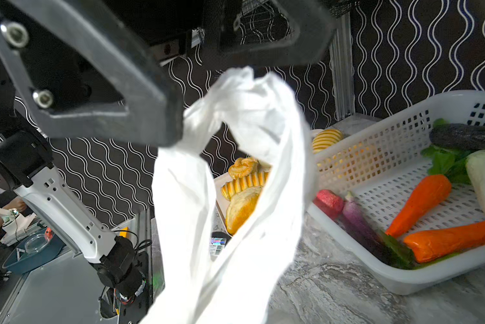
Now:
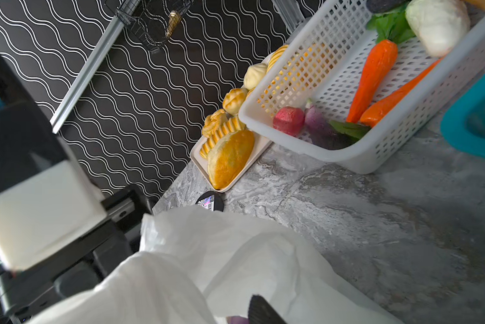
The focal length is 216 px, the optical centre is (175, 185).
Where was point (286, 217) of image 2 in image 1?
[299, 298]
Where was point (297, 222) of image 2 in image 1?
[310, 309]
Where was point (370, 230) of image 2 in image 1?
out of view
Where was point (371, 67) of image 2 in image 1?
[423, 194]
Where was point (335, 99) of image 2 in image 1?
[374, 204]
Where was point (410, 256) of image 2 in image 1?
out of view
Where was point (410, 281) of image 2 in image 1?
out of view
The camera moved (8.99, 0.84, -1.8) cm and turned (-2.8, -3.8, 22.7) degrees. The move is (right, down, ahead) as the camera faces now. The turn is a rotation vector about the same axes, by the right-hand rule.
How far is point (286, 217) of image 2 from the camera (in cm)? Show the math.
In image 1: (299, 298)
Lens distortion: small, but non-square pixels can throw off triangulation
Depth by eye ≈ 37.0 cm
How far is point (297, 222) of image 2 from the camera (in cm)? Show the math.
In image 1: (310, 309)
Lens distortion: small, but non-square pixels can throw off triangulation
Depth by eye ≈ 35.0 cm
